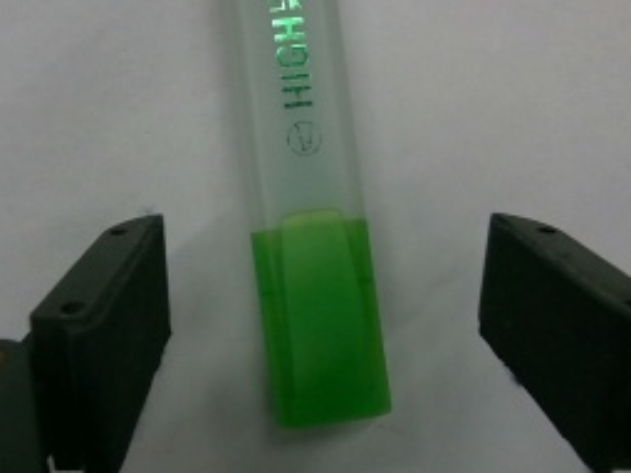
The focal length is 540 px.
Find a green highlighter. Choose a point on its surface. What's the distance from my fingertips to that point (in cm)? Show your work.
Where the fingertips would meet: pixel (328, 249), depth ≈ 11.4 cm
Green highlighter: pixel (313, 256), depth ≈ 10.7 cm
Ahead = object depth − fingertip depth = 10.7 − 11.4 = -0.7 cm
Right of the fingertips ≈ -0.4 cm
Down from the fingertips ≈ 0.1 cm
Distance = √(ahead² + right² + down²) = √((-0.7)² + (-0.4)² + 0.1²) = 0.8 cm
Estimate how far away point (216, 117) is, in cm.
12.2
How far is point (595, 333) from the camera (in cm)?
6.8
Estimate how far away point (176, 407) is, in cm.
11.6
